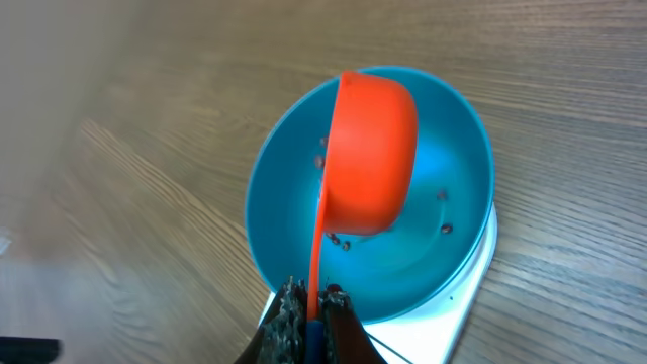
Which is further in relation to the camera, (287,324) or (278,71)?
(278,71)

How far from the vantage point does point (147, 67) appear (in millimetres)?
676

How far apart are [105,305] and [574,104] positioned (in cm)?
59.1

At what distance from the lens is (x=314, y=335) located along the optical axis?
2.77 inches

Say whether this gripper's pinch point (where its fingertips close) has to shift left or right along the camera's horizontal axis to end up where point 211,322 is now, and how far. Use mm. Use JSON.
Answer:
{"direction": "left", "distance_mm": 118}

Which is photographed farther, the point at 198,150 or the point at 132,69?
the point at 132,69

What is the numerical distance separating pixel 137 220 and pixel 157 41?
41.9 cm

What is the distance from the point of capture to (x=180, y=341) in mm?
365

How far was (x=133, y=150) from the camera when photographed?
22.74 inches

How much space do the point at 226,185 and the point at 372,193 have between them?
0.344m

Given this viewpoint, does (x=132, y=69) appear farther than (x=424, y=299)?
Yes

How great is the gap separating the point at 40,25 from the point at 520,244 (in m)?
0.863

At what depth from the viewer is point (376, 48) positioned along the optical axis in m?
0.374

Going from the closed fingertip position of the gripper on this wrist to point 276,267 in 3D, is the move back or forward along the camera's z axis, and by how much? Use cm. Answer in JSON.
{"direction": "forward", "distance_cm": 13.4}

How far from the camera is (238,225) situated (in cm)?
38.3

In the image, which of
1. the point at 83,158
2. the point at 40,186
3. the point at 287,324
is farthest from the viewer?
the point at 40,186

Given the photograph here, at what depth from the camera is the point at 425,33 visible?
1.136 feet

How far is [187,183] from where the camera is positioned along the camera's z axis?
46.1cm

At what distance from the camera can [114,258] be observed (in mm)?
489

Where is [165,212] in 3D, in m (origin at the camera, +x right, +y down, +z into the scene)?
(-0.221, 0.046, 0.465)

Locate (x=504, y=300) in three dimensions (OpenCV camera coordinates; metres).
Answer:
(0.129, 0.084, 0.228)

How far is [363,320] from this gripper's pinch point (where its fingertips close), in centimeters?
9.1

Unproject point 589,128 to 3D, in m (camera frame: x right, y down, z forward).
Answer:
(0.199, -0.038, 0.240)

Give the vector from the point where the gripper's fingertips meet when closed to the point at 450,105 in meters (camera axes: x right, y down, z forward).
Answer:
(0.078, -0.080, 0.103)

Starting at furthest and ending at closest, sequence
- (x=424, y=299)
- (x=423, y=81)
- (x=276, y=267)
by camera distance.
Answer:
(x=276, y=267) → (x=423, y=81) → (x=424, y=299)

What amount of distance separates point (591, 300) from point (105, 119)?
0.814 m

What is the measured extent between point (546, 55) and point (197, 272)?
1.368ft
